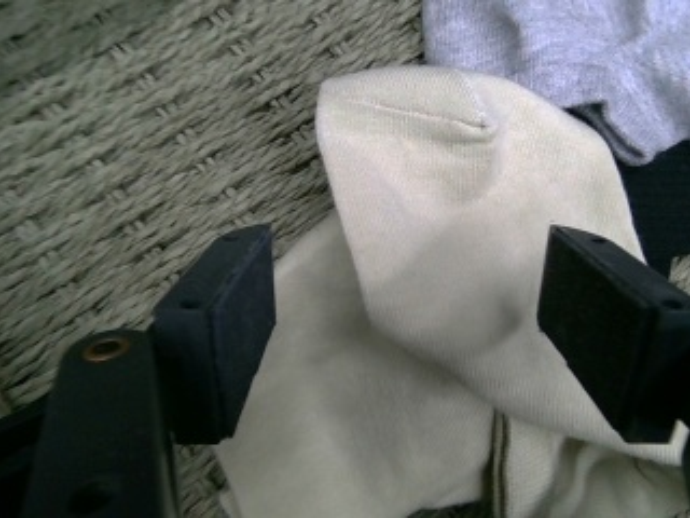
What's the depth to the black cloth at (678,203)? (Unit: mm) The depth is 138 mm.
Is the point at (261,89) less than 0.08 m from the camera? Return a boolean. false
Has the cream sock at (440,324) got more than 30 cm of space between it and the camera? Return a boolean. false
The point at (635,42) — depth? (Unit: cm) Roughly 12.9 cm from the viewpoint.
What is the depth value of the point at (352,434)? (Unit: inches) Estimated at 5.3 in.
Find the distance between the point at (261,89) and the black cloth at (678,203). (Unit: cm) I get 13.4 cm.
